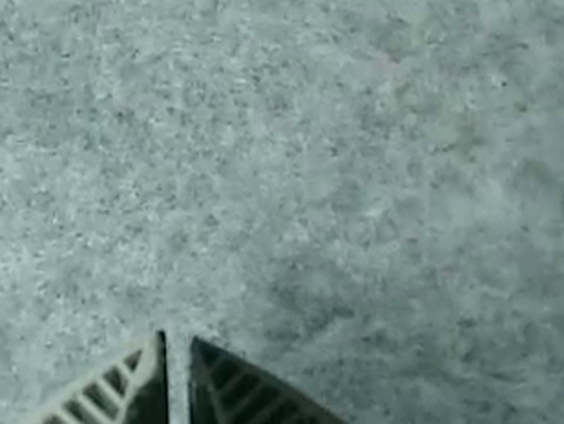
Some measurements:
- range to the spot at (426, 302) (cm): 17
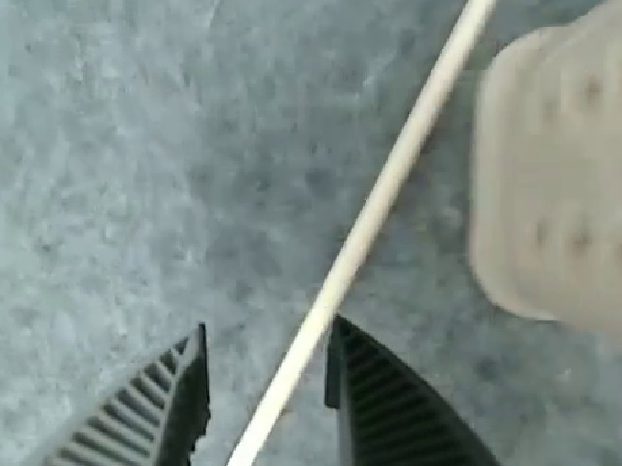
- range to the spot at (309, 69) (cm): 16
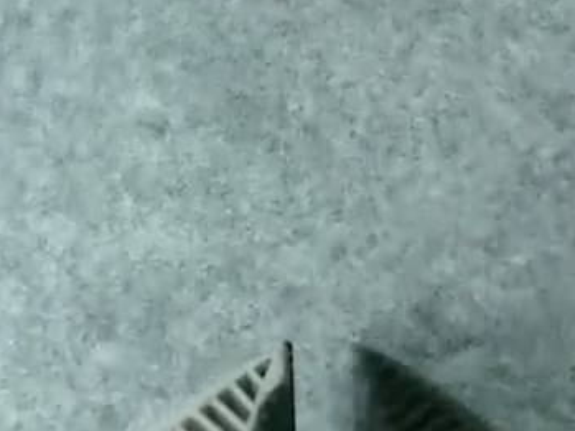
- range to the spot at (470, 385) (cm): 16
